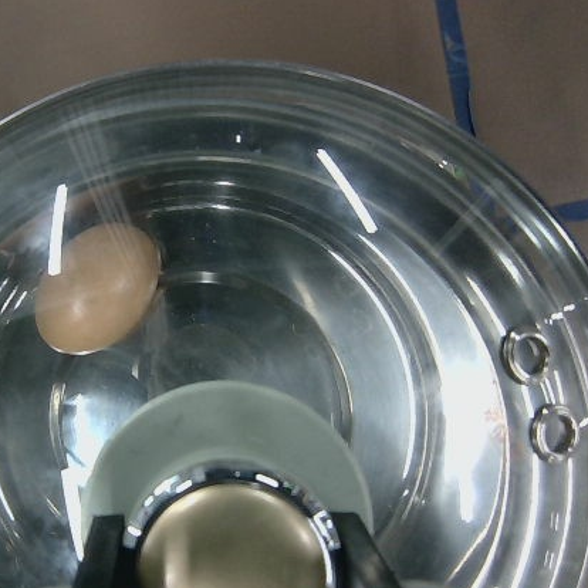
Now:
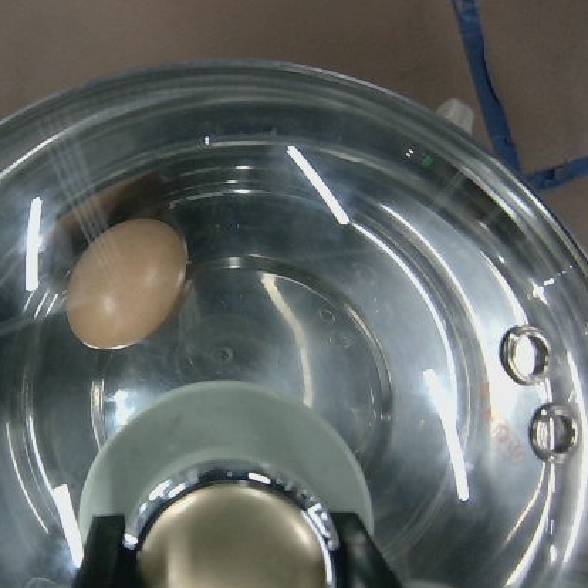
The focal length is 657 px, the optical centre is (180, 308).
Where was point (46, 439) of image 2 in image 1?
[0, 439]
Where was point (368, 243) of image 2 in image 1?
[340, 270]
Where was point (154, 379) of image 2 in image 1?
[116, 388]
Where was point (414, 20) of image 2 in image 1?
[404, 55]
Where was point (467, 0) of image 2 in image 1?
[457, 41]
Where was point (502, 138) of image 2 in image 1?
hidden
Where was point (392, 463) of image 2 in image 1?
hidden
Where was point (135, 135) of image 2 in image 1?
[120, 142]
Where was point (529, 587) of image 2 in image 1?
out of view
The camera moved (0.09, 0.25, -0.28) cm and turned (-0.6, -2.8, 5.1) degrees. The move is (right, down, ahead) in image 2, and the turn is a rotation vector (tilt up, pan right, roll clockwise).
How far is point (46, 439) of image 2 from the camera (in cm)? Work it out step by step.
In image 1: (0, 439)
Lens distortion: small
Corrected for the turn = (0, 439) rotated by (0.6, 2.8, -5.1) degrees = (46, 444)
Disparity in y = 444 − 439 = 5 px, too small to triangulate
Depth by eye ≈ 27.4 cm
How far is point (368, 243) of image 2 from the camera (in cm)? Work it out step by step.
In image 1: (340, 270)
Lens distortion: small
Corrected for the turn = (340, 270) rotated by (0.6, 2.8, -5.1) degrees = (370, 247)
Disparity in y = 247 − 243 = 4 px, too small to triangulate
Depth by eye ≈ 24.8 cm
